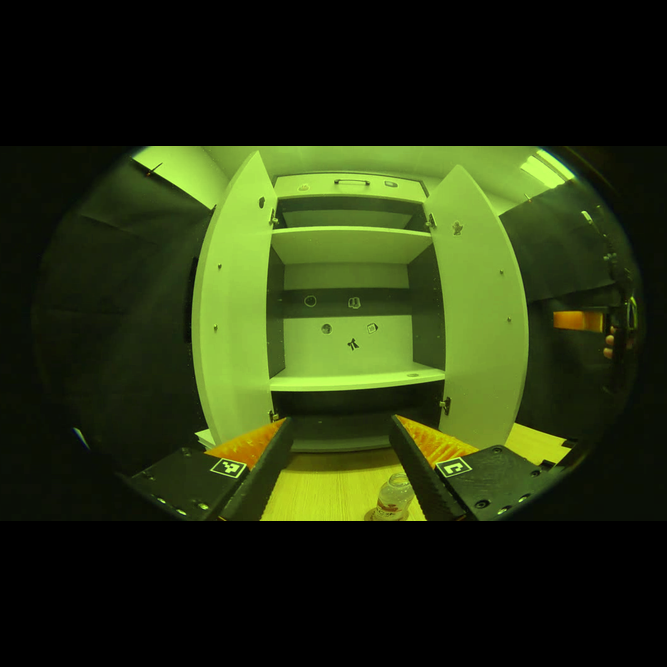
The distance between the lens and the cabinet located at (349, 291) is 71.8 cm.
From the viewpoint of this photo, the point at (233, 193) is 20.7 cm away.
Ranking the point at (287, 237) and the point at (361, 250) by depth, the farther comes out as the point at (361, 250).
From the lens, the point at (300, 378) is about 54.1 cm away.
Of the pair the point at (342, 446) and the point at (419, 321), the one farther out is the point at (419, 321).
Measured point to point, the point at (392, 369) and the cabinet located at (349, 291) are 35.2 cm apart.
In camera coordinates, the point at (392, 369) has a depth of 63.7 cm.
